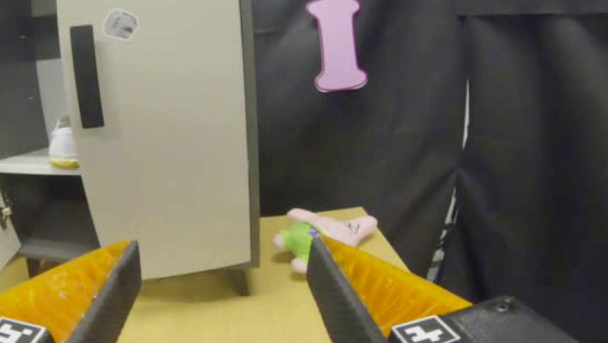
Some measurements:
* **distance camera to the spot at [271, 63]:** 102.0 centimetres
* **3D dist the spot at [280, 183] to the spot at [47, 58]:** 80.5 centimetres
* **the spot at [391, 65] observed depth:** 107.3 centimetres
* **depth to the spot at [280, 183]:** 116.4 centimetres
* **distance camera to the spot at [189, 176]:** 51.9 centimetres
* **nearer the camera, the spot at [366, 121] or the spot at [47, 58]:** The spot at [47, 58]
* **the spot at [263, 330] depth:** 59.1 centimetres
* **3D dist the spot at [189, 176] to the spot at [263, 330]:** 34.4 centimetres
